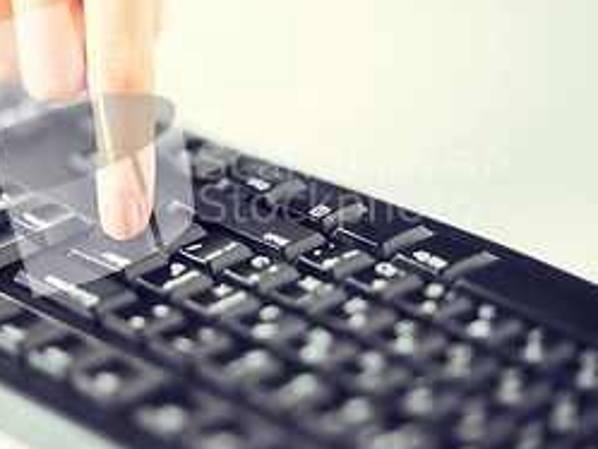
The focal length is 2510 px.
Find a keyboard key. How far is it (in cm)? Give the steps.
Location: (253, 222)
Endpoints: (195, 195), (318, 246)
Size in pixels = √((318 − 195)² + (246 − 195)²) = 133 px
Physical size ≈ 4.3 cm
Depth = focal length × physical size / size in pixels = 2510 × 4.3 / 133 = 81.2 cm
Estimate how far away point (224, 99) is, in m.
0.959
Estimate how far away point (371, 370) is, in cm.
73.6
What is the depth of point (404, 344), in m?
0.747
